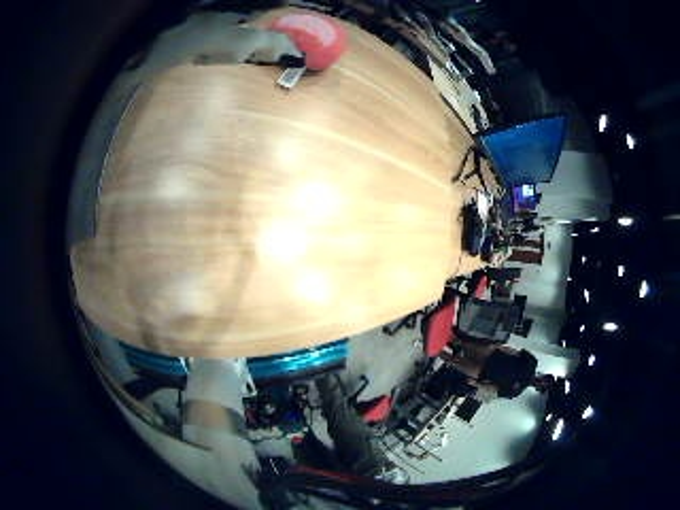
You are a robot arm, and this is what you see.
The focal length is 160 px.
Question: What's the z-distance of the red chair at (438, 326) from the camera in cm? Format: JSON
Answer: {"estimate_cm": 102.4}

